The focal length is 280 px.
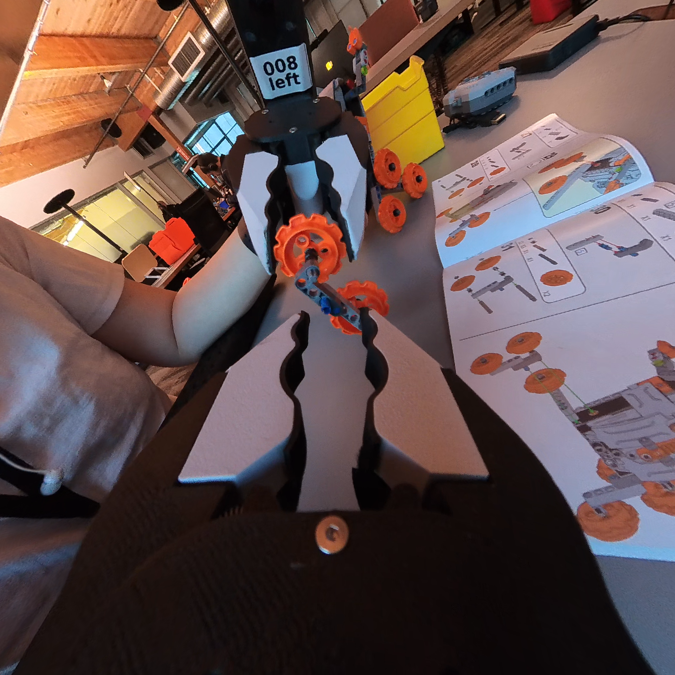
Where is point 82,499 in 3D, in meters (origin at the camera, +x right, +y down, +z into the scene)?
(-0.237, 0.150, 0.263)

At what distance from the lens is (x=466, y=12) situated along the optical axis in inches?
46.74

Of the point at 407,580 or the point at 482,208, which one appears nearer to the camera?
the point at 407,580

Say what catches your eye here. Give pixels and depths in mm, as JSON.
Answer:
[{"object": "yellow bin", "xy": [402, 113], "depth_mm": 383}, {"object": "grey holed beam", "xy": [321, 292], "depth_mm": 149}]

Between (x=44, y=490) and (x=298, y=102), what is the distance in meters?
0.378

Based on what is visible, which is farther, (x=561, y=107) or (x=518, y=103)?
(x=518, y=103)

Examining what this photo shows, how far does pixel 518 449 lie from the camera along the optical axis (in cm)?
6.9

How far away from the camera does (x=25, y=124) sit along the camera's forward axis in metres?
3.897

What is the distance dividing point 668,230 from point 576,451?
0.122 meters

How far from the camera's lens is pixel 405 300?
9.35 inches

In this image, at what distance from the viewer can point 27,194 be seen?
4.299 meters

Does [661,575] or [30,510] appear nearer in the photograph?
[661,575]

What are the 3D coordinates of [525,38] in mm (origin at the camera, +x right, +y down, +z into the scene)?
(1943, -3095, 2928)

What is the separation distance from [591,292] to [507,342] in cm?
4.6

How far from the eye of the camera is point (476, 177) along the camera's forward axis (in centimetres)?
29.5

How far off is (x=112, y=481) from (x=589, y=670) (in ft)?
1.246

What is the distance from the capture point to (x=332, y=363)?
24.3 cm

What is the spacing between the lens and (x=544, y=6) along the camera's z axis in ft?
9.296
